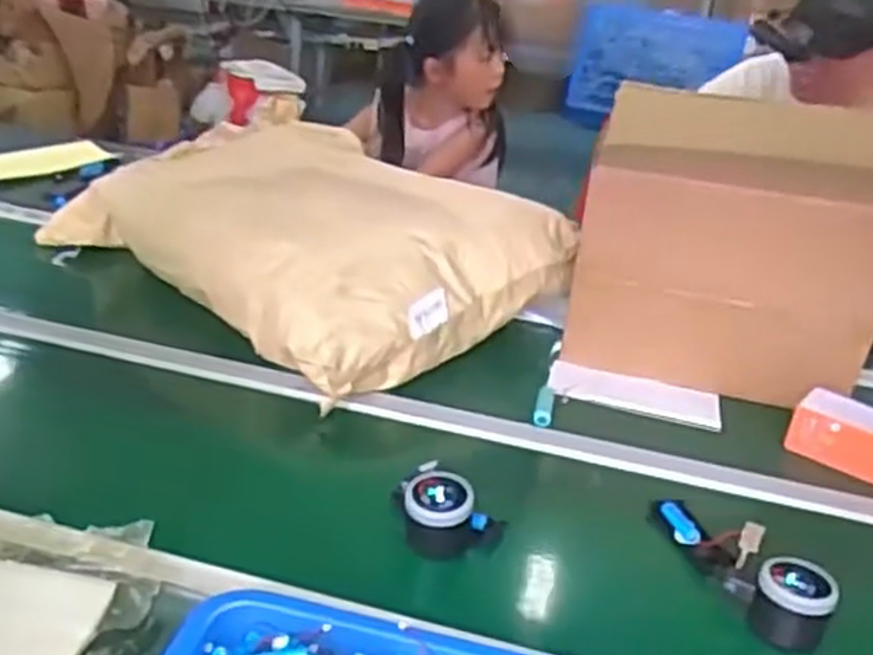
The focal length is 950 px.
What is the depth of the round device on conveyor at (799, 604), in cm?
76.5
